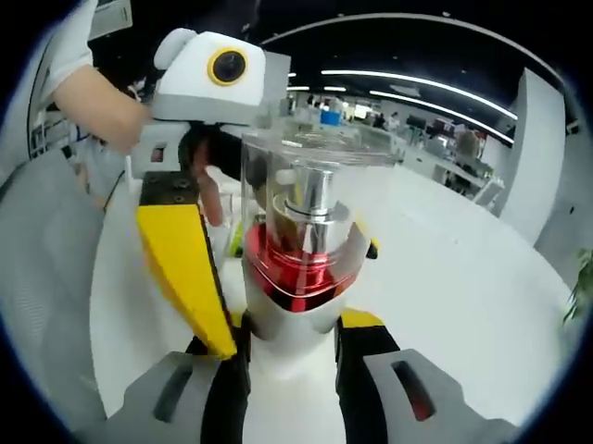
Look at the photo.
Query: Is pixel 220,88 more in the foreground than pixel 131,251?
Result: yes
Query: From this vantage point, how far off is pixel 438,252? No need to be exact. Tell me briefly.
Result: The camera sees pixel 438,252 at a depth of 0.29m.
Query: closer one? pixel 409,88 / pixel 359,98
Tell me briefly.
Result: Measured from the camera, the closer of pixel 409,88 and pixel 359,98 is pixel 409,88.
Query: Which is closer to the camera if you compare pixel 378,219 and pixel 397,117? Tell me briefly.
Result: Of pixel 378,219 and pixel 397,117, the lower depth value goes to pixel 378,219.
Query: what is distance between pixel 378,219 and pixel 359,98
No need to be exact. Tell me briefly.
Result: Going straight from pixel 378,219 to pixel 359,98 covers 5.91m.
